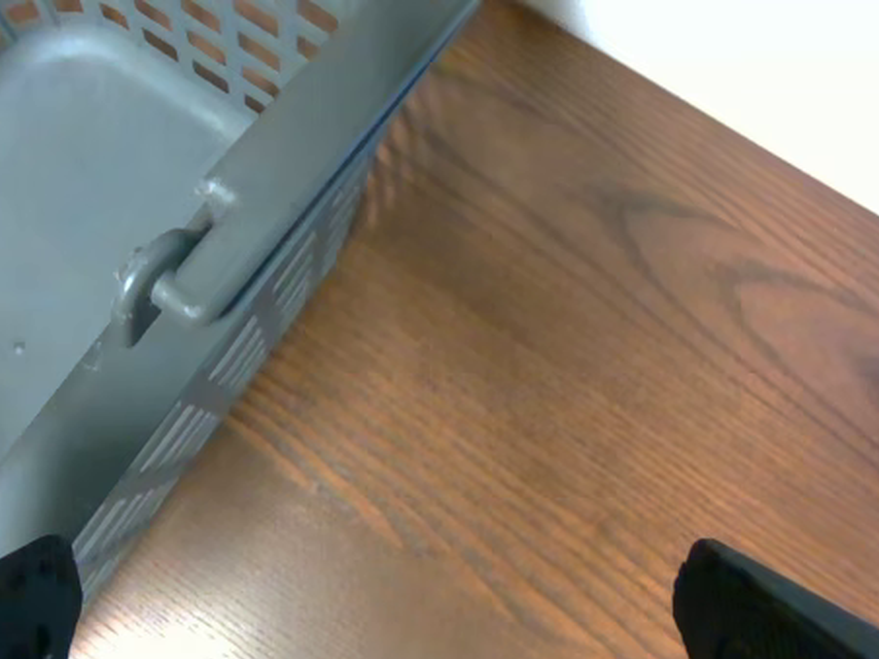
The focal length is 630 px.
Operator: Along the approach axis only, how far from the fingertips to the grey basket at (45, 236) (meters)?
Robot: 0.297m from the fingertips.
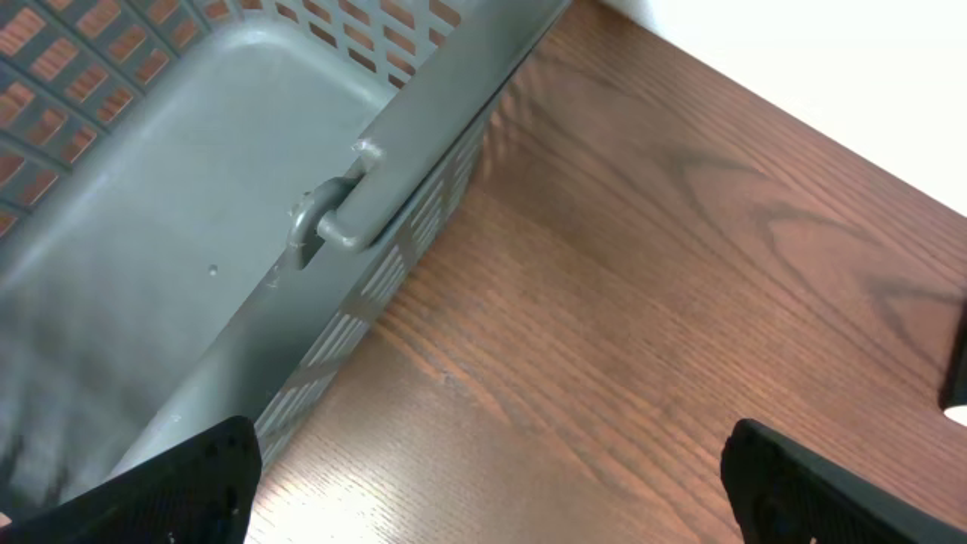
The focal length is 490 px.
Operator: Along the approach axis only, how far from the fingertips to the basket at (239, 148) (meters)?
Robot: 0.315m from the fingertips.
